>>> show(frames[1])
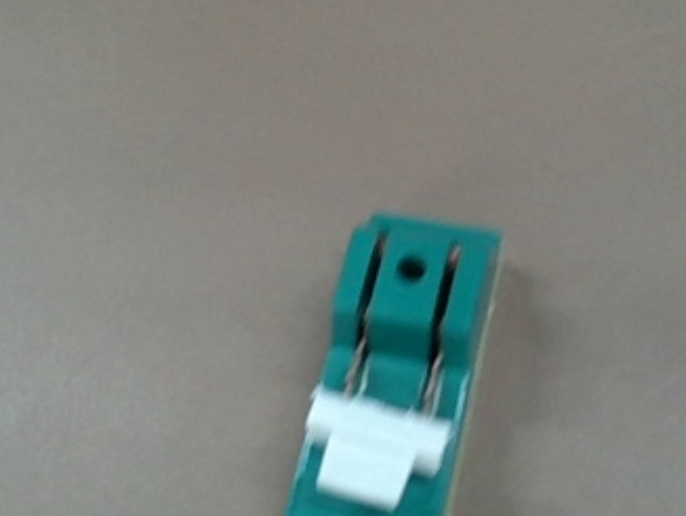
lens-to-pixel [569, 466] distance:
25 centimetres
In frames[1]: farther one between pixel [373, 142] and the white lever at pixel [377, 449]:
pixel [373, 142]
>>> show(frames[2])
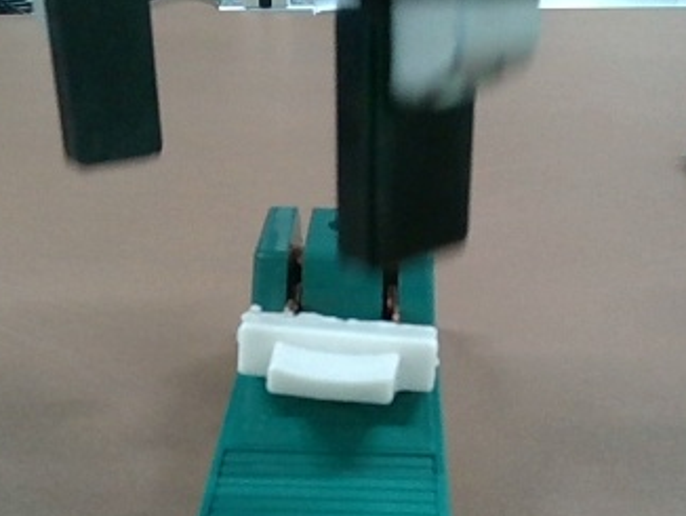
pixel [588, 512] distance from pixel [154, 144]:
13 centimetres
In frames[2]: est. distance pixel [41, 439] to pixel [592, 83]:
40 centimetres
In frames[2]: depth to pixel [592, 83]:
49 centimetres
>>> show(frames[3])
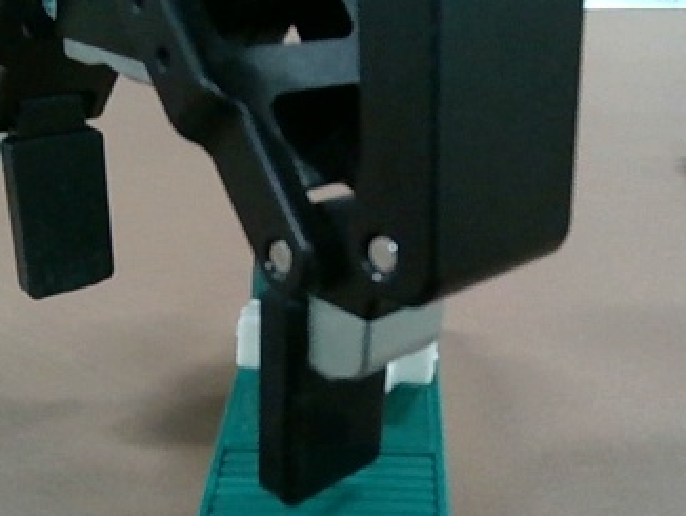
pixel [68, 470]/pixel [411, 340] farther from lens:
pixel [68, 470]
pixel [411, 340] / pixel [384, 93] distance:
4 centimetres
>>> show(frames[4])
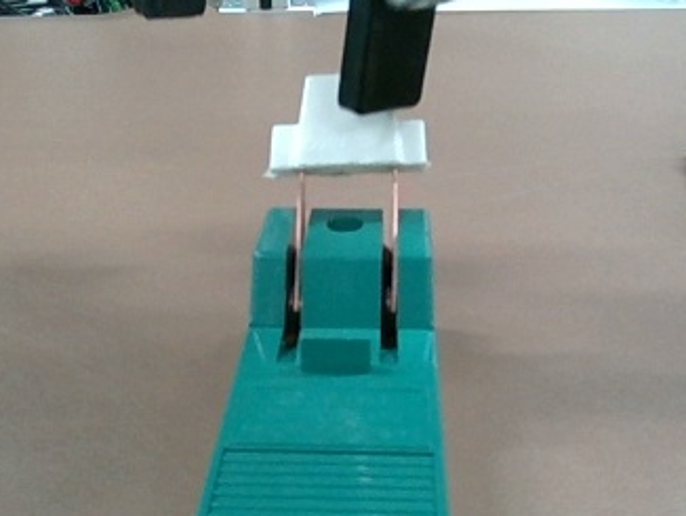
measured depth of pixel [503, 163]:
37 centimetres
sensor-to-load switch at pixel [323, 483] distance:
14 centimetres
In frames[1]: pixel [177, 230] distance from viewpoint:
31 centimetres
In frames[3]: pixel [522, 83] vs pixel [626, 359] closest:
pixel [522, 83]
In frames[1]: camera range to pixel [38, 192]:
33 centimetres
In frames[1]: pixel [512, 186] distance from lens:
30 centimetres
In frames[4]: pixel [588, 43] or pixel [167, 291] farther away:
pixel [588, 43]
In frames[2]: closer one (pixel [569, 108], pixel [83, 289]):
pixel [83, 289]
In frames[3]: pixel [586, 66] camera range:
53 centimetres
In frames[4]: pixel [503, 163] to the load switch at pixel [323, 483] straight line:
26 centimetres
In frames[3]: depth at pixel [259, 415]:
13 centimetres
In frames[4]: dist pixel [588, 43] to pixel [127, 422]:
49 centimetres
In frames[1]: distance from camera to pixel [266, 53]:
34 centimetres
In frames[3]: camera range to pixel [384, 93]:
10 centimetres
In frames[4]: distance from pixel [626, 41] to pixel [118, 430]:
51 centimetres
